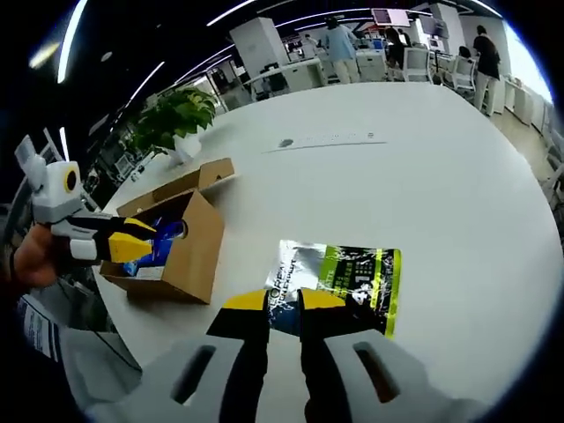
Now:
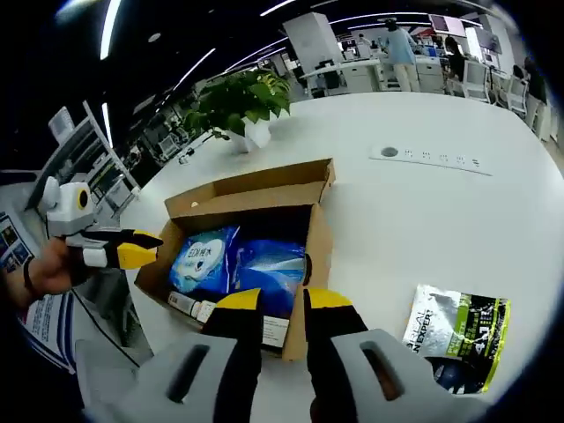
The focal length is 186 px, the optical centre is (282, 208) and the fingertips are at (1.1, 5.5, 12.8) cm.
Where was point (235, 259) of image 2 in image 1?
[160, 239]
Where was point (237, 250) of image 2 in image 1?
[164, 234]
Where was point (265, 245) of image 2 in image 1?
[176, 225]
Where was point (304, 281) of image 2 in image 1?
[181, 240]
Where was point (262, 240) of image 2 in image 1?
[174, 222]
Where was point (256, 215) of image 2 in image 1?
[168, 206]
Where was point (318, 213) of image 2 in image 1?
[196, 197]
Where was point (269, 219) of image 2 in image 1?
[176, 208]
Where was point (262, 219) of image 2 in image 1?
[172, 208]
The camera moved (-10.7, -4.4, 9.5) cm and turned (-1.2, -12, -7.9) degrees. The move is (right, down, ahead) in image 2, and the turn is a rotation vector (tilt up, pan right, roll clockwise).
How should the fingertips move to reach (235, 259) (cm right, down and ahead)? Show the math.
In image 1: (160, 239)
Lens distortion: large, but it mostly cancels out here
With the camera's turn undone = (160, 239) rotated by (1.2, 12, 7.9) degrees = (207, 219)
Disparity in y = 219 - 259 = -40 px
Pixels from centre = 219 - 208 = 11 px
Depth = (focal length · move down - pixels from centre · move ahead) / disparity = (186 · (-4.4) - 11 · 9.5) / (-40) = (-818.4 - 104.5) / (-40) = -922.9 / (-40) = 23.1 cm
Right of the camera ≈ -6.2 cm
Down from the camera ≈ 6.6 cm
From the fingertips = (right, down, depth) - fingertips = (-6.2, 6.6, 23.1) - (1.1, 5.5, 12.8) = (-7.3, 1.1, 10.3) cm
Would closing now pinch that exact spot? no
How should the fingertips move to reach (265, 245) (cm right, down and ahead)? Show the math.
In image 1: (176, 225)
Lens distortion: too large to triangulate
Depth ≈ 22.4 cm
Right of the camera = (x - centre x) · depth / focal length = (265 - 282) · 22.4 / 186 = -2.0 cm
Down from the camera = (y - centre y) · depth / focal length = (245 - 208) · 22.4 / 186 = 4.5 cm
From the fingertips = (right, down, depth) - fingertips = (-2.0, 4.5, 22.4) - (1.1, 5.5, 12.8) = (-3.1, -1.0, 9.6) cm
Would closing now pinch that exact spot? no
